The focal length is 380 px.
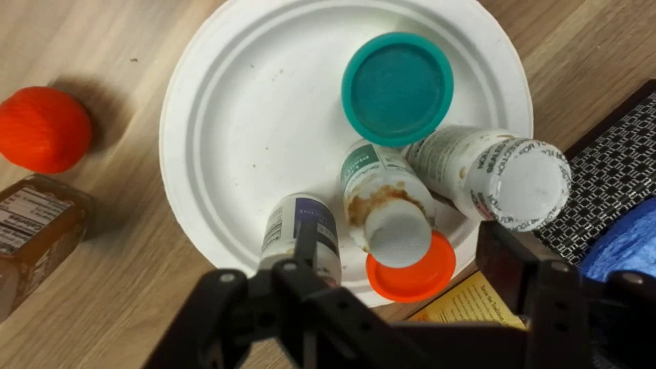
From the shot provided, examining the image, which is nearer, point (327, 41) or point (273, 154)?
point (327, 41)

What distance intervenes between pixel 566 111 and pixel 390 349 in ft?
0.733

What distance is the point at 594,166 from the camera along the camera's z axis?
0.216 meters

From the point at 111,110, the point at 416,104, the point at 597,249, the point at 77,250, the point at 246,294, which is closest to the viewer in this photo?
the point at 246,294

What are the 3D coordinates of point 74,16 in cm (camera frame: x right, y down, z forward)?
(-13.6, -9.1, 20.0)

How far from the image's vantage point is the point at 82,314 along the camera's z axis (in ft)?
0.947

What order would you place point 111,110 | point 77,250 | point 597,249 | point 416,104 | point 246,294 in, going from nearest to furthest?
1. point 246,294
2. point 416,104
3. point 597,249
4. point 111,110
5. point 77,250

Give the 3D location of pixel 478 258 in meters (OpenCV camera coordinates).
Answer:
(0.064, 0.031, 0.163)

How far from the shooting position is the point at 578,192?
21.4cm

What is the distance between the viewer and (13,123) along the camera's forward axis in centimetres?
18.3

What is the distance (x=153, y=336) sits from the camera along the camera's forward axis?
30.2 cm

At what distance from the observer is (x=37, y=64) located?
0.210 meters

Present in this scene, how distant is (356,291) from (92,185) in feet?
0.620

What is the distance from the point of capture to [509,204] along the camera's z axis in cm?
14.9

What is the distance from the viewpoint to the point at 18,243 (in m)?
0.190

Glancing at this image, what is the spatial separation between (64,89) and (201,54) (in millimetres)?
91

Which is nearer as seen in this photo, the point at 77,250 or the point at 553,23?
the point at 553,23

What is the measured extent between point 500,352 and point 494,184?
0.077 metres

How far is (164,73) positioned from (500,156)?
18.2 cm

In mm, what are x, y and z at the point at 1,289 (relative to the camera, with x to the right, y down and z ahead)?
(-153, 48, 176)

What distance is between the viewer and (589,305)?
111mm

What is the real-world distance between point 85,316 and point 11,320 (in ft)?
0.184

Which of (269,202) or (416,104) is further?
(269,202)
